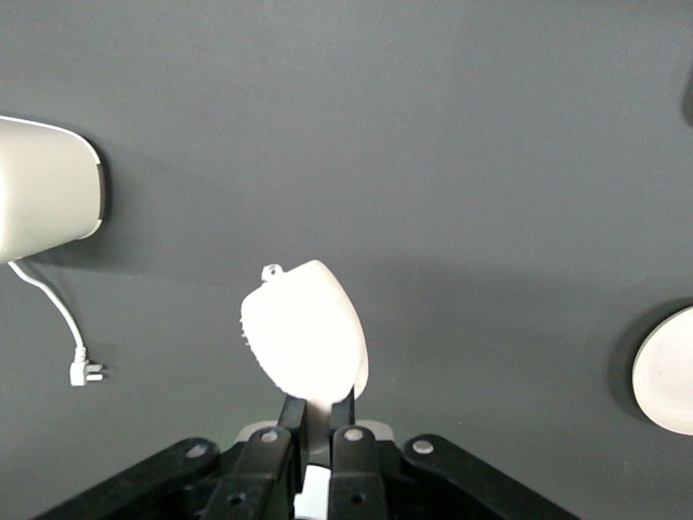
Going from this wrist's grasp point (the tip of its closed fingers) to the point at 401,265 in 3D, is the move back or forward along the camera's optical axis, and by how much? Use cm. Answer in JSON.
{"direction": "forward", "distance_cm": 37.5}

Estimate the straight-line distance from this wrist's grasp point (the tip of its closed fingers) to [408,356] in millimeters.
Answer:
429

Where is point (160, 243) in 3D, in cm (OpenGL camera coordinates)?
(-24.8, 2.8, -54.9)

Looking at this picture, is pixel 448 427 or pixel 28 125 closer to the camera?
pixel 28 125

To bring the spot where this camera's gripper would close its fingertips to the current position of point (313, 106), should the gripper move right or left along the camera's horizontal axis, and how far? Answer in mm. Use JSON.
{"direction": "left", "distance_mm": 32}

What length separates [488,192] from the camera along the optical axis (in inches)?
19.84

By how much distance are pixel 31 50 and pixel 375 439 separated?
60.5cm

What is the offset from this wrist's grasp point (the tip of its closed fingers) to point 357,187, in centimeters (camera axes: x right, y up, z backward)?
(2.0, 15.6, -34.8)

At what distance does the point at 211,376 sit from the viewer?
0.608m

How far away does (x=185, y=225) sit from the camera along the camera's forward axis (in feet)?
1.772

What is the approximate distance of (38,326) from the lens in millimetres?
599

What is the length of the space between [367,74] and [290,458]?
0.447 m

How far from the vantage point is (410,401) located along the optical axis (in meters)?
0.599

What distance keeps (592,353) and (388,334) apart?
0.276 meters

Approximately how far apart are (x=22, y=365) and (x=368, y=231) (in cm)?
55.6

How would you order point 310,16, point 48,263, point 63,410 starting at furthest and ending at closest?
point 63,410 → point 48,263 → point 310,16

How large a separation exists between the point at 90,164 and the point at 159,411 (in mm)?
368

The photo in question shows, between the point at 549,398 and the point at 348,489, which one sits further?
the point at 549,398

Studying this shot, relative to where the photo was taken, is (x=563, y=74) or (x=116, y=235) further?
(x=116, y=235)

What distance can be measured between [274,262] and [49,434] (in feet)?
1.569

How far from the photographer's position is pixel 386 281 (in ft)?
1.794

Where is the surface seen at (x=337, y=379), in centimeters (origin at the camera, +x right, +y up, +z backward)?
(-0.5, -4.3, -15.8)

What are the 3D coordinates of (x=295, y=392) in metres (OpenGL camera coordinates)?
(-0.021, -0.048, -0.158)

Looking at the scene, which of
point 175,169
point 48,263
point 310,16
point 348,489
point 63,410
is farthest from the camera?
point 63,410

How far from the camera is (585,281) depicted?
53.0 centimetres

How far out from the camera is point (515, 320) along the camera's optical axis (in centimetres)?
55.2

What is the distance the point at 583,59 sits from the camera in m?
0.454
